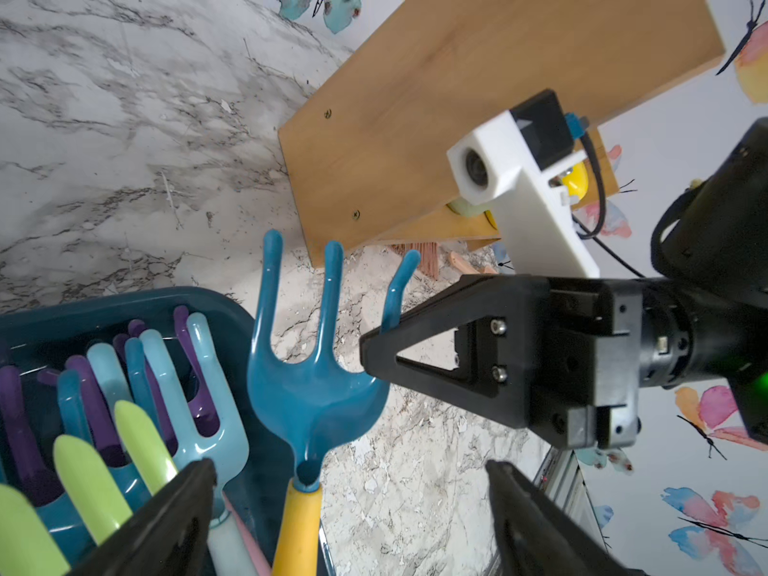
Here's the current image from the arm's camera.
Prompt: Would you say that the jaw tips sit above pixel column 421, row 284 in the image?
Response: No.

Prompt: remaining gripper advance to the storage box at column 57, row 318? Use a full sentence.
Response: Along where the gripper points, the separation between its tips and the storage box at column 57, row 318 is 6.9 cm.

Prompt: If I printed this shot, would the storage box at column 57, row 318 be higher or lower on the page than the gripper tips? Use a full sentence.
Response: In the shot, the storage box at column 57, row 318 appears higher than the gripper tips.

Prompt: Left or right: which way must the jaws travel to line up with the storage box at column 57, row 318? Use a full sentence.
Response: To grasp the storage box at column 57, row 318, the jaws have to slide left.

